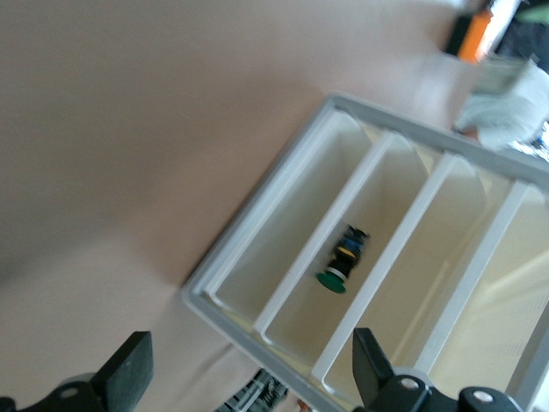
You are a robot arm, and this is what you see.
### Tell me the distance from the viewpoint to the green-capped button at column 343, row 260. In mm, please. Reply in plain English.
From where the picture was taken, the green-capped button at column 343, row 260 is about 424 millimetres away.

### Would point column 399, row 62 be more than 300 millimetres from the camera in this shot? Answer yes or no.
yes

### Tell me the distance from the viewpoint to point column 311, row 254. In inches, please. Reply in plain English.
The depth of point column 311, row 254 is 13.1 inches.

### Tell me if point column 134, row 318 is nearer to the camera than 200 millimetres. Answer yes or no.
no

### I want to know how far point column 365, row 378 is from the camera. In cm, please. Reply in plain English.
The distance between the lens and point column 365, row 378 is 12.7 centimetres.

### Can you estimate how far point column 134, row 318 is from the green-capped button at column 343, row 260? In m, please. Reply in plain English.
The actual distance between the green-capped button at column 343, row 260 and point column 134, row 318 is close to 0.245 metres.

